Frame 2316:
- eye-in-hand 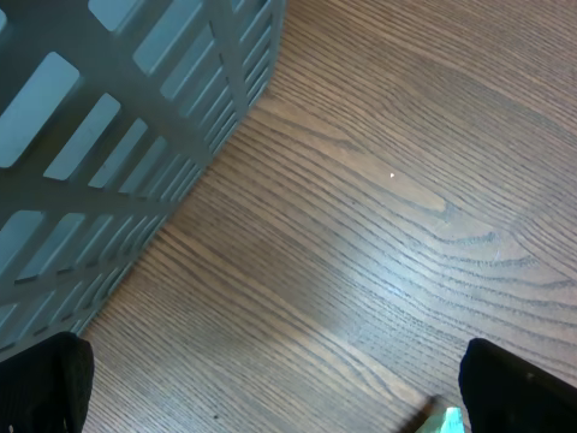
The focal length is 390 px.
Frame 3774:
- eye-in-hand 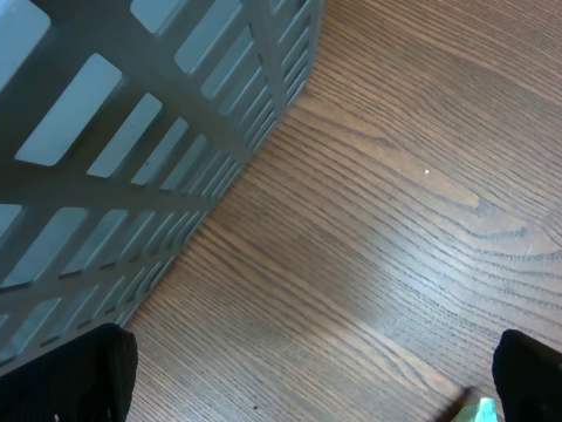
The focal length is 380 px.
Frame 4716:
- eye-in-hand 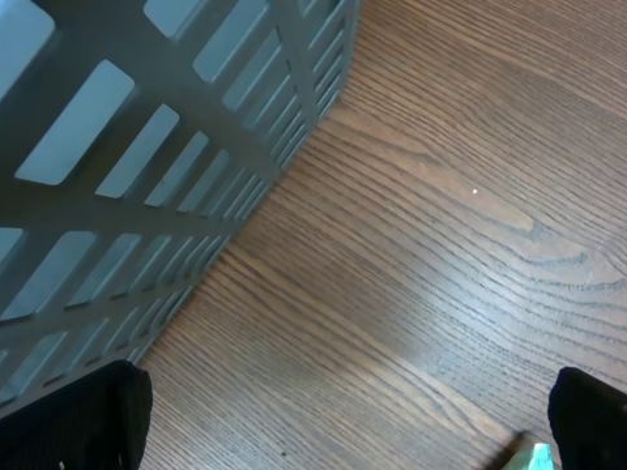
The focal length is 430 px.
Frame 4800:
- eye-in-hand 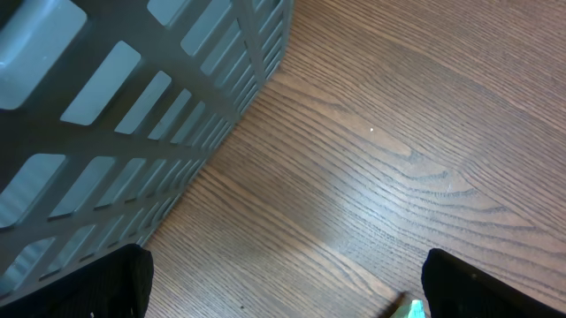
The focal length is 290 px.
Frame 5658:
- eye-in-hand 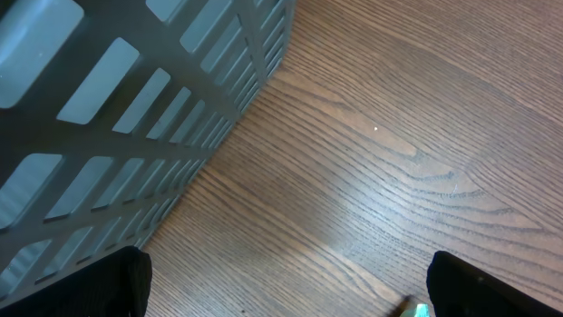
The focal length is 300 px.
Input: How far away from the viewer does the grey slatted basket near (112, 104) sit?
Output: 102 mm
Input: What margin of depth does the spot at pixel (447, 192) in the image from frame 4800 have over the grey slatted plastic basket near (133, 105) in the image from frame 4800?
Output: 164 mm
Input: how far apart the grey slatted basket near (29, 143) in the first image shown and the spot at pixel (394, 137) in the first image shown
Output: 241 mm
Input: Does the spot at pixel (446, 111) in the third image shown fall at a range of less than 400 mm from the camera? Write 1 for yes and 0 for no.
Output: 1
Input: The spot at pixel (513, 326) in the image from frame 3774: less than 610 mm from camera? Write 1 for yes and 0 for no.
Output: 1
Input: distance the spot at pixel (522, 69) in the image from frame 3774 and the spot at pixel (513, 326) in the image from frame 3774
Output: 190 mm
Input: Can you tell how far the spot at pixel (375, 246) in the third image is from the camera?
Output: 282 mm
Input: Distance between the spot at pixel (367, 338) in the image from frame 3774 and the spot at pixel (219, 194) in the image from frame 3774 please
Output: 149 mm
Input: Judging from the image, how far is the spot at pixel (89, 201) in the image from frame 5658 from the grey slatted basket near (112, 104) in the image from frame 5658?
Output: 47 mm
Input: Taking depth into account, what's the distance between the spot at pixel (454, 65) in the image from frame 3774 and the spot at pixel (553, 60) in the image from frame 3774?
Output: 73 mm
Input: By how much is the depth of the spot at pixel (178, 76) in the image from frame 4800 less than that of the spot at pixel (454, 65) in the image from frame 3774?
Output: 150 mm
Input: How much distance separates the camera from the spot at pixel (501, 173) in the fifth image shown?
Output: 270 mm
